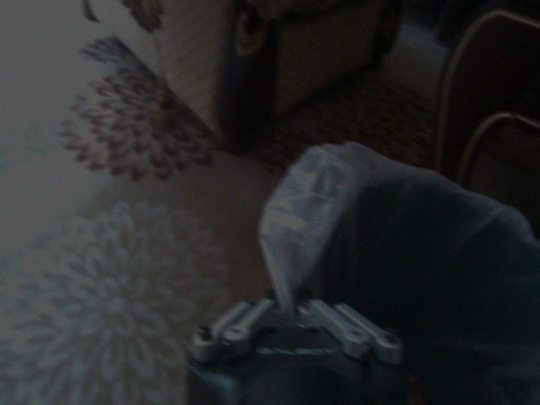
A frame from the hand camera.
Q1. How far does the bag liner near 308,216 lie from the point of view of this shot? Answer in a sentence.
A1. Looking through the camera, the bag liner near 308,216 is about 19.9 cm away.

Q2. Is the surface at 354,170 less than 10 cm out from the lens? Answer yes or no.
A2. No.

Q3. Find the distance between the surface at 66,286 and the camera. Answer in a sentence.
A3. By my estimate, the surface at 66,286 is 52.5 cm from the camera.

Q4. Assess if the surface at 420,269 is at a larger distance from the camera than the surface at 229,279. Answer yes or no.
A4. No.

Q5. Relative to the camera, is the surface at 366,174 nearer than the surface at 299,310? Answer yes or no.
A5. No.

